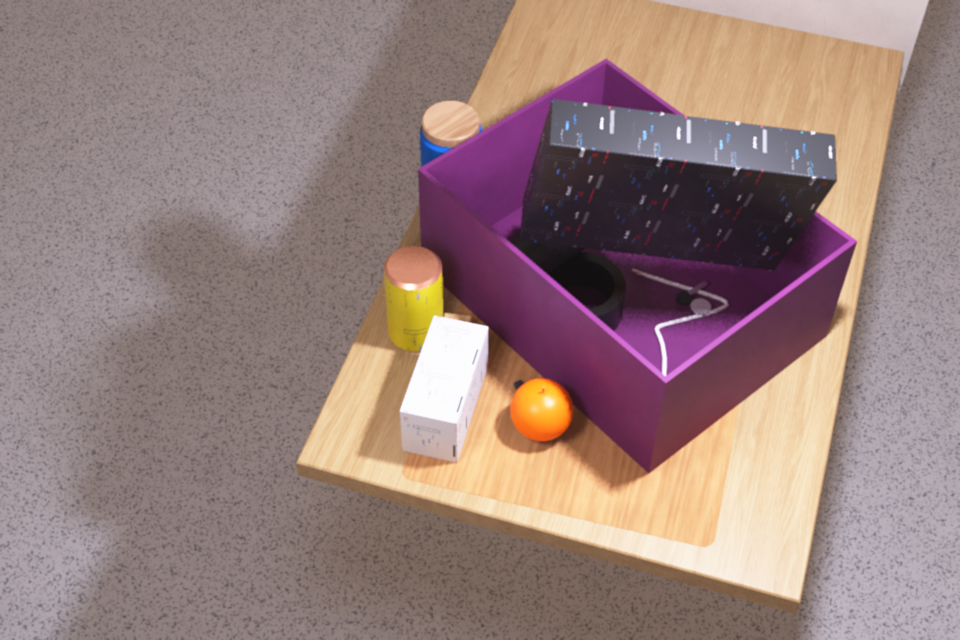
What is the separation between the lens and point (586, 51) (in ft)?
6.529

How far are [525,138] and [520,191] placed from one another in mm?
90

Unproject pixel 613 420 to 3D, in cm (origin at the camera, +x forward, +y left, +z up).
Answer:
(154.2, -14.8, -11.2)

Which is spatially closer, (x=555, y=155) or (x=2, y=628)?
(x=555, y=155)

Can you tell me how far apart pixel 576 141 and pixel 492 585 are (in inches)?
37.98

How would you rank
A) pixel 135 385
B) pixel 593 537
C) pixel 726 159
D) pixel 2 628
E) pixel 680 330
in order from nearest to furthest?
pixel 726 159 → pixel 593 537 → pixel 680 330 → pixel 2 628 → pixel 135 385

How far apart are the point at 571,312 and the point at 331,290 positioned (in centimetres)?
108.0

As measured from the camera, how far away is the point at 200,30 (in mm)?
2955

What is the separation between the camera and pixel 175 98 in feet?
9.255

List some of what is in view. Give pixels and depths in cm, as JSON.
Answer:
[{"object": "key", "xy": [687, 295], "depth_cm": 169.1}]

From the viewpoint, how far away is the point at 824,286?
1.551 meters

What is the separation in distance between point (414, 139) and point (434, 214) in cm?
115.1

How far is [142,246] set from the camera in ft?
8.424

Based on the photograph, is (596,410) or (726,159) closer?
(726,159)

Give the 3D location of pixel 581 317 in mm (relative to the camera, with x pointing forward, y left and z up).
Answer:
(1477, -108, 3)

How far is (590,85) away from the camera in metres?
1.725

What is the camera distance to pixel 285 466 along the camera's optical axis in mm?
2267

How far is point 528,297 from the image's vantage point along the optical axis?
154.9 centimetres
